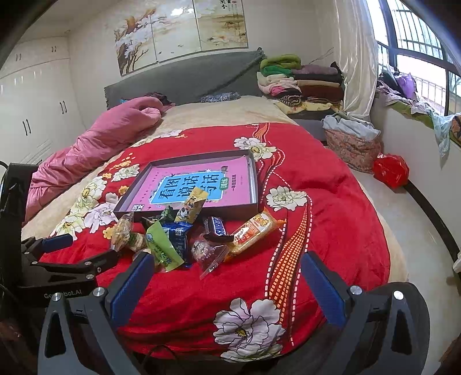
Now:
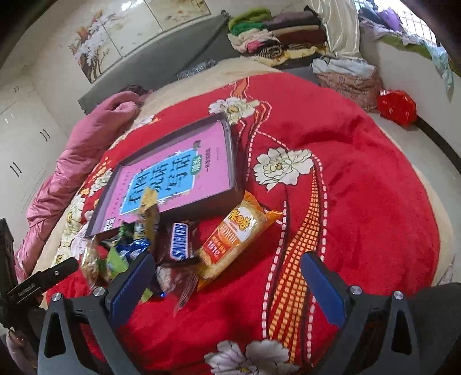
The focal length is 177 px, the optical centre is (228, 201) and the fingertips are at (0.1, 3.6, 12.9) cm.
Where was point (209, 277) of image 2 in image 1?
[235, 252]
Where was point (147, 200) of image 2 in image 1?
[196, 196]
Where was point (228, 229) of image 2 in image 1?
[252, 224]
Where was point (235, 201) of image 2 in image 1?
[255, 212]
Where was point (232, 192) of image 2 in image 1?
[254, 205]
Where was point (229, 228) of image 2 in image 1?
[253, 224]
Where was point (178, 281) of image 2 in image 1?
[212, 252]
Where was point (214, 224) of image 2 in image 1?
[238, 222]
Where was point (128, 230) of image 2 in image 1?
[171, 213]
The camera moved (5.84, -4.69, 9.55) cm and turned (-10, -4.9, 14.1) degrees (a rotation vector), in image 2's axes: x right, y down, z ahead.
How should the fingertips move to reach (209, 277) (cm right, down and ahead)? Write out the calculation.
In image 1: (235, 252)
Lens distortion: small
Without the rotation = (235, 252) rotated by (10, 4.9, -14.1) degrees = (258, 215)
Disparity in y = 215 - 277 = -62 px
Pixels from centre = 215 - 201 = 14 px
Depth = (focal length * move down - pixels from centre * move ahead) / disparity = (177 * (-4.69) - 14 * 9.55) / (-62) = (-830.13 - 133.7) / (-62) = -963.83 / (-62) = 15.5 cm
Right of the camera: about -1.8 cm
Down from the camera: about 7.1 cm
Offset = (right, down, depth) - fingertips = (-1.8, 7.1, 15.5) - (0.1, 3.6, 12.9) = (-1.9, 3.5, 2.6) cm
If I closed now, would that point be between the fingertips? no
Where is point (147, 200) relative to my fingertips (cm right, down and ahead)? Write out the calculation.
In image 1: (196, 196)
Lens distortion: too large to triangulate
Depth: about 18.7 cm
Right of the camera: about -9.2 cm
Down from the camera: about -0.2 cm
Offset = (right, down, depth) - fingertips = (-9.2, -0.2, 18.7) - (0.1, 3.6, 12.9) = (-9.3, -3.8, 5.8) cm
If I closed now, would that point be between the fingertips? no
